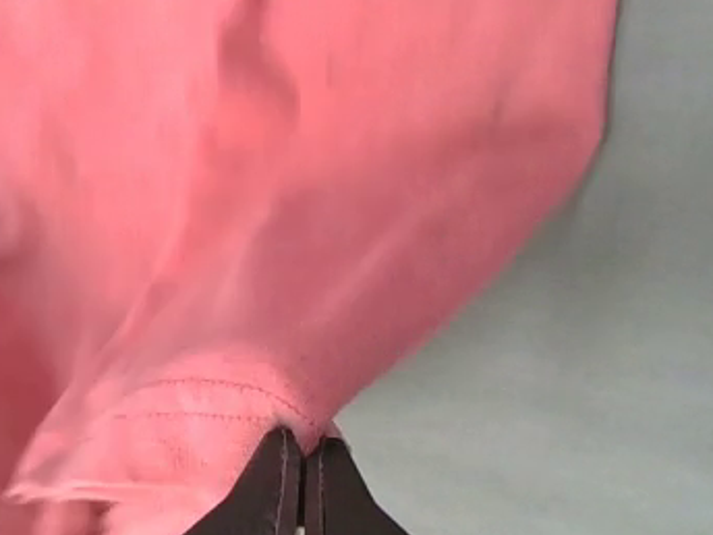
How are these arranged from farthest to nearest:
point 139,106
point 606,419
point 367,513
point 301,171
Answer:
point 139,106 → point 301,171 → point 606,419 → point 367,513

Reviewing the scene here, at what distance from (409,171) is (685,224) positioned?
7.2 cm

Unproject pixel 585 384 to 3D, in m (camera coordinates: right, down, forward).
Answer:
(0.064, 0.033, 0.229)

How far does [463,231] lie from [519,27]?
0.174 ft

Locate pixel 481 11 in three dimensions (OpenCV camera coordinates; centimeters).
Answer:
(3.2, -6.4, 21.5)

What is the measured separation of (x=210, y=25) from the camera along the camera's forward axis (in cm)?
25.4

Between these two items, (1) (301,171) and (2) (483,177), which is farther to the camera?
(1) (301,171)

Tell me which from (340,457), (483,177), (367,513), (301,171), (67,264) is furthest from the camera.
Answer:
(67,264)

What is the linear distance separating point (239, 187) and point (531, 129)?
0.319 ft

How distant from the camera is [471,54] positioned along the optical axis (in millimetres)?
218

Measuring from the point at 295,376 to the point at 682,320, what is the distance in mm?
120

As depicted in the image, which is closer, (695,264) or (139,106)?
(695,264)

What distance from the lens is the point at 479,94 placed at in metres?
0.22

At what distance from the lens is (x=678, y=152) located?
205mm

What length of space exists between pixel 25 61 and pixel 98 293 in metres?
0.09

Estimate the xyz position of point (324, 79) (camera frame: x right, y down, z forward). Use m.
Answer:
(-0.010, -0.054, 0.243)

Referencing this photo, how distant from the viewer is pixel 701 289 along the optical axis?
20.9cm

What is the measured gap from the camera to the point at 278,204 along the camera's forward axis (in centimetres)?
24.8

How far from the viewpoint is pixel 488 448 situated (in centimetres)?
24.9

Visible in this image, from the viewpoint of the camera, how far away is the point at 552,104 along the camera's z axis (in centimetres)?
21.1

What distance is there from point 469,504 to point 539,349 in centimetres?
5.9

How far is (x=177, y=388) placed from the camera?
0.15m

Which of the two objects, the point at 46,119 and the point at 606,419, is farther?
the point at 46,119
